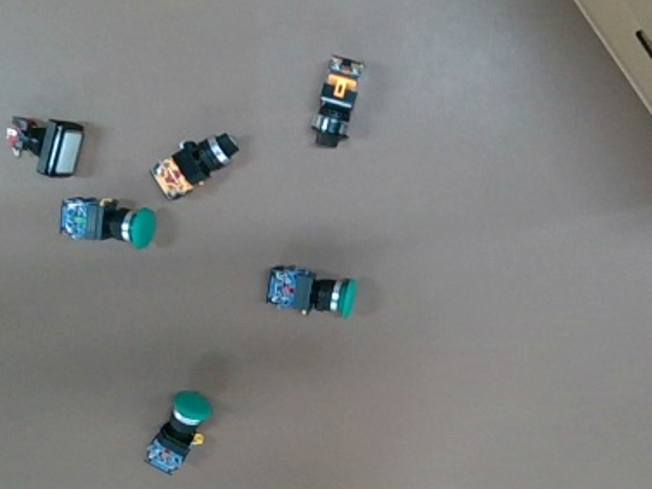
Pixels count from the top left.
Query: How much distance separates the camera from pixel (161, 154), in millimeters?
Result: Looks like 634 mm.
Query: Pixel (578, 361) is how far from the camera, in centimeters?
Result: The camera is 62.8 cm from pixel (578, 361).
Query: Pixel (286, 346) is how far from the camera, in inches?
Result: About 25.7 in from the camera.
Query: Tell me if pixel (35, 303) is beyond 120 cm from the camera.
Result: no
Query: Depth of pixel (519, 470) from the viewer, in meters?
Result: Maybe 0.651 m.
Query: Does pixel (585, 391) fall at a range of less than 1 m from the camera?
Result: yes
